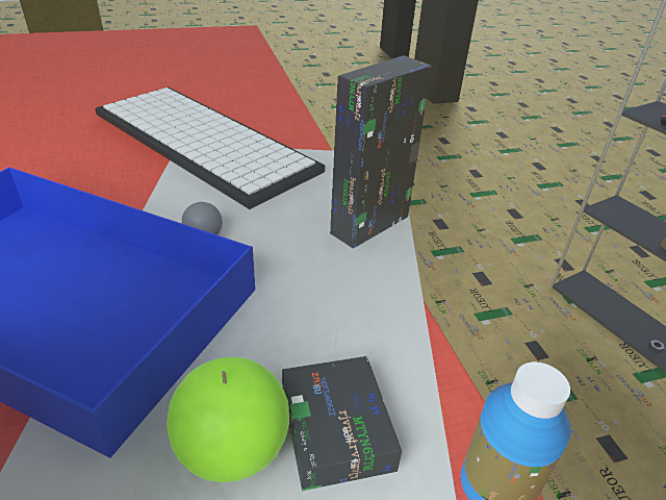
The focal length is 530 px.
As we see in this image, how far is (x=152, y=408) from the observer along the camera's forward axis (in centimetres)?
40.9

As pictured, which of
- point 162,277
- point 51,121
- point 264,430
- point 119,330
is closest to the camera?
point 264,430

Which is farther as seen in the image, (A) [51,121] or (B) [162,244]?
(A) [51,121]

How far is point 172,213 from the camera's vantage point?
24.34 inches

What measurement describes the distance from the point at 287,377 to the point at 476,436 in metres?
0.143

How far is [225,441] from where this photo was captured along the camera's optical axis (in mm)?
323

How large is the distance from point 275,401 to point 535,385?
0.161 meters

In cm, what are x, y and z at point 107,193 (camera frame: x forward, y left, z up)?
(64.6, 27.4, 6.9)

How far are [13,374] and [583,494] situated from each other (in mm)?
1167

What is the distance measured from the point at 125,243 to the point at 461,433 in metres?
0.385

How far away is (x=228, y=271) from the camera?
0.459m

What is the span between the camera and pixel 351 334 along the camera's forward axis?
1.574ft

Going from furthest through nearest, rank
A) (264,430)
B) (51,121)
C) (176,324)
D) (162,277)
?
(51,121) → (162,277) → (176,324) → (264,430)

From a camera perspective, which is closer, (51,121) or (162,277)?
(162,277)

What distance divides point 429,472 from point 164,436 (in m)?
0.194

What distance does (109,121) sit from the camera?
0.789m

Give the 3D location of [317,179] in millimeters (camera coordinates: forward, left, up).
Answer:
(692, 20, 91)

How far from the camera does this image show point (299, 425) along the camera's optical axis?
0.373 meters

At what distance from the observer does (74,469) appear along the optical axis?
1.211ft

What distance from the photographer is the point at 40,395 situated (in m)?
0.365

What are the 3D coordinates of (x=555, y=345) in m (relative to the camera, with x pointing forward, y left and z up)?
(1.476, -0.617, -0.264)

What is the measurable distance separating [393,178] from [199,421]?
0.337 metres

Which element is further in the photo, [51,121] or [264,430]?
[51,121]
